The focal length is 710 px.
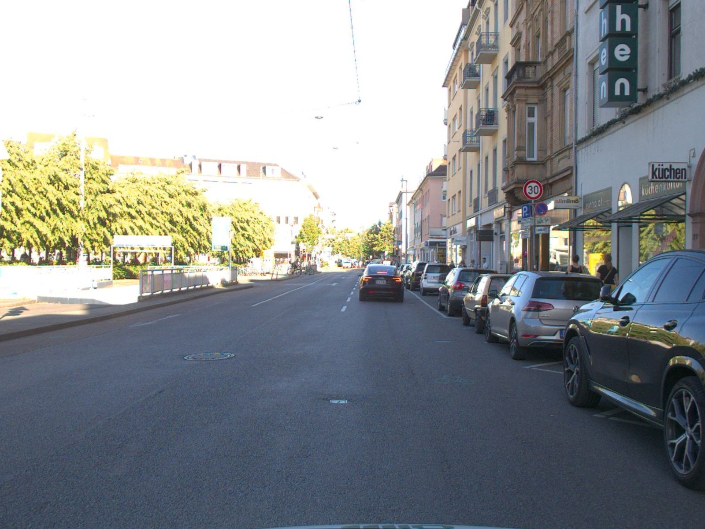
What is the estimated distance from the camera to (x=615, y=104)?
20.1 m

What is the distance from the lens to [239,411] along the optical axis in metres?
7.10

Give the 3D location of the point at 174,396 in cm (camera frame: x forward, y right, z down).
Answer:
(785, -196, 138)

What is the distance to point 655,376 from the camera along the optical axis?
5.90 m

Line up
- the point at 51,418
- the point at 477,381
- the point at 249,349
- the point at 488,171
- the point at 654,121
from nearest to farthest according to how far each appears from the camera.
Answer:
the point at 51,418 → the point at 477,381 → the point at 249,349 → the point at 654,121 → the point at 488,171

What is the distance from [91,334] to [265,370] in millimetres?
6927

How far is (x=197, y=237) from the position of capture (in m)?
56.5

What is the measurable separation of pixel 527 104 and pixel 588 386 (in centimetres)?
2251

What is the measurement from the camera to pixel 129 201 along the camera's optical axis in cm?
4815

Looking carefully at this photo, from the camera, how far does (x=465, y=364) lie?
34.9ft

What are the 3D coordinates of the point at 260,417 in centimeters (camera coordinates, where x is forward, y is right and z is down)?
(680, -87, 139)

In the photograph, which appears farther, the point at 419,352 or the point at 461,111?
the point at 461,111

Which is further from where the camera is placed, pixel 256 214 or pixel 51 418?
pixel 256 214

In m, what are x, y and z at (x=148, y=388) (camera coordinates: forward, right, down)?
(8.45, -2.41, 1.40)

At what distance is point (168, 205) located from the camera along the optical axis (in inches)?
2054

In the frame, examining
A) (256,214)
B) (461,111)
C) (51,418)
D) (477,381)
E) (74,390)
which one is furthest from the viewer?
(256,214)

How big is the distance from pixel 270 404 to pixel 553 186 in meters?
21.5

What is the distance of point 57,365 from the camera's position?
10402 mm

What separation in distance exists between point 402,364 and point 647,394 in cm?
500

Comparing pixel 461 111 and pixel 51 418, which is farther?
pixel 461 111

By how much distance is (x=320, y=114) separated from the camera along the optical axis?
34323mm

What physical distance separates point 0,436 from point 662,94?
613 inches

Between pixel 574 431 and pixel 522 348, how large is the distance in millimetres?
5224
